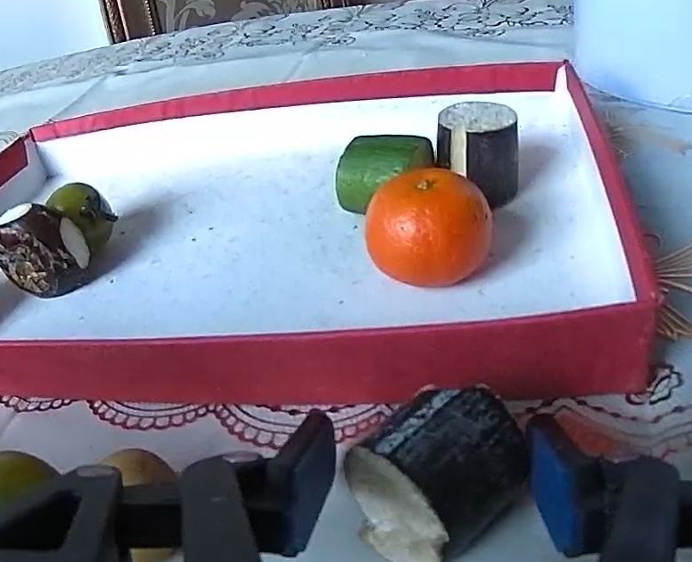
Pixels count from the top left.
By my estimate, the dark upright cylinder near (475, 152) is 0.253 m from the camera.
The small green fruit near (81, 210) appears at a camera distance of 0.281 m.
The photo places the point at (321, 130) at a depth of 0.343 m.
The dark-skinned cut cylinder near (449, 478) appears at a camera distance of 0.122 m.
In the depth comparison of the point at (154, 123) and the point at (90, 335), the closer one is the point at (90, 335).
Depth-wise, of the point at (647, 390) and the point at (328, 185), the nearer is the point at (647, 390).
The point at (533, 20) appears at a camera distance of 0.509 m.
